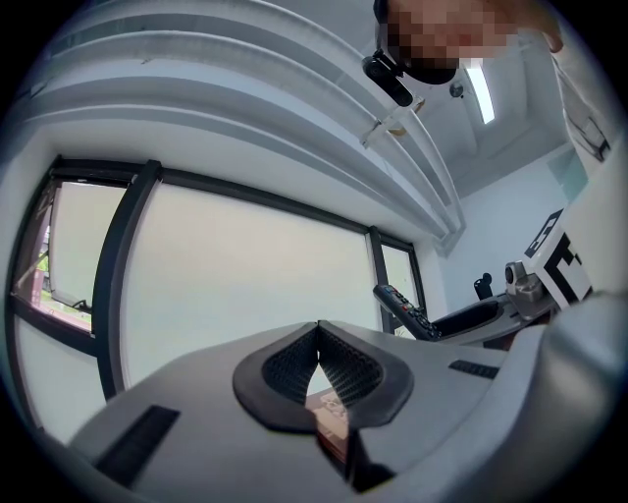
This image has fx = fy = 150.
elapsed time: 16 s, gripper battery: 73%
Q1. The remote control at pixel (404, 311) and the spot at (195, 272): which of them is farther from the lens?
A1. spot at (195, 272)

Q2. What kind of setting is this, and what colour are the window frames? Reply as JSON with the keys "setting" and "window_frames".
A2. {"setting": "indoor room", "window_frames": "black"}

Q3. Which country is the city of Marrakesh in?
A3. Morocco

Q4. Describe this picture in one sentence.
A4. A fisheye view from a gripper shows its grey body and black textured fingers in a white room with dark-framed windows, with a person whose face is blurred at the top.

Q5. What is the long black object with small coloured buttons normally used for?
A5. It is a remote control, normally used to operate a device such as a television from a distance.

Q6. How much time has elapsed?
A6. The elapsed time is 16 seconds.

